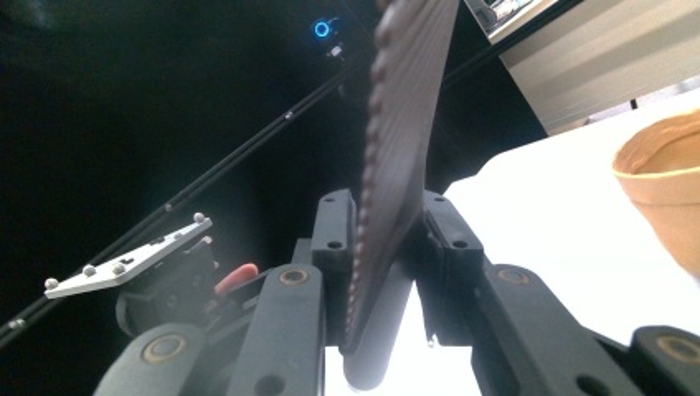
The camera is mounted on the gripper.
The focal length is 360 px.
The depth of point <446, 286> is 0.08 m.
The depth of point <479, 141> is 1.39 m.
The depth of point <481, 38> is 1.21 m.
The depth of point <274, 144> is 1.36 m.
The depth of point <246, 286> is 0.23 m.
The depth of point <543, 37> is 1.38 m.
